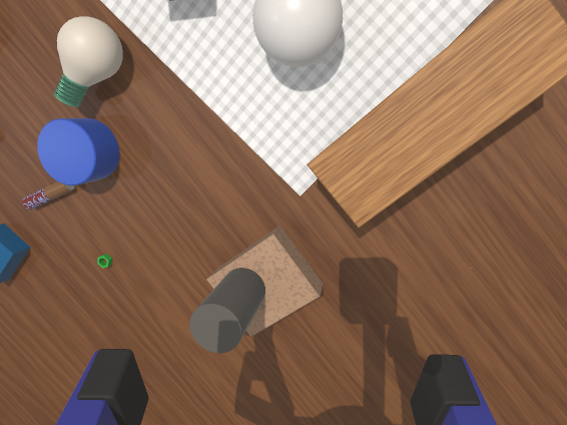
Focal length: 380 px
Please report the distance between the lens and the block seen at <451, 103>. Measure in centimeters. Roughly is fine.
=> 19
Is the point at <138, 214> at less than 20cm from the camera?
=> no
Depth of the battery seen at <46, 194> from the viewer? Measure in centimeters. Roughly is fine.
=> 30
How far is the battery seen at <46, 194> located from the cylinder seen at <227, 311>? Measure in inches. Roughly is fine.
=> 7
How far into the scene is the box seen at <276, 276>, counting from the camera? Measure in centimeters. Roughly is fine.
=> 26
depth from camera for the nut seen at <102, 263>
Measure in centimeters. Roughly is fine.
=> 31
